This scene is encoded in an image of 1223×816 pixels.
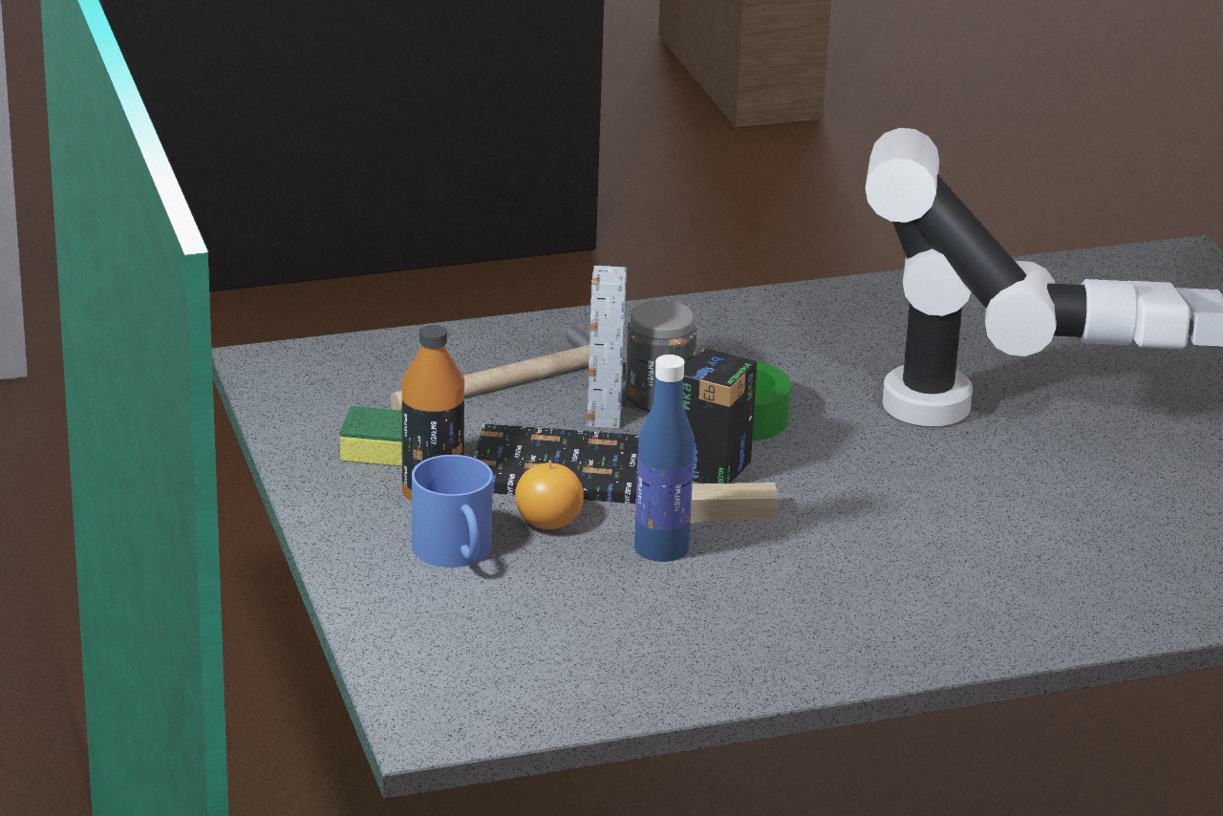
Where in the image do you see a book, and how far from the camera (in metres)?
[570,449], 3.483 metres

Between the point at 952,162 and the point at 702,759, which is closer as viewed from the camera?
the point at 702,759

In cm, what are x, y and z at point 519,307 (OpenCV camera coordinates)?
(-16.1, -17.6, 531.2)

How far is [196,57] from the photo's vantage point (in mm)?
5104

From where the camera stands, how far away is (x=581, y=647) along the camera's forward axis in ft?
10.34

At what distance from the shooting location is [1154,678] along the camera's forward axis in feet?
14.30

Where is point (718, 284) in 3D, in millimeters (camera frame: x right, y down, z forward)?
(191, -220, 5414)

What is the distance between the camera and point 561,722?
3.03 meters

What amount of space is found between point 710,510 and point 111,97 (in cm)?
84.2

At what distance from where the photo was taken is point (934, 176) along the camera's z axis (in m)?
3.45

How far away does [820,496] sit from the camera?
11.273 feet

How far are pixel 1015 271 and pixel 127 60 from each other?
2082 millimetres

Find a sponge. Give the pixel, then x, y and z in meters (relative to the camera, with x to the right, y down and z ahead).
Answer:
(372, 436), at (-0.271, 0.032, 3.449)

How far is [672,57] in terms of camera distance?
632.0 cm

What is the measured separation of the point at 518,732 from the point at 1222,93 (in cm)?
363.3

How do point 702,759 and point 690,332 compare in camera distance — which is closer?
point 690,332

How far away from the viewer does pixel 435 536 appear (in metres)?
3.27

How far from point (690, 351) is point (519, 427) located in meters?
0.22

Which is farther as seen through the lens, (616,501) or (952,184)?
(952,184)
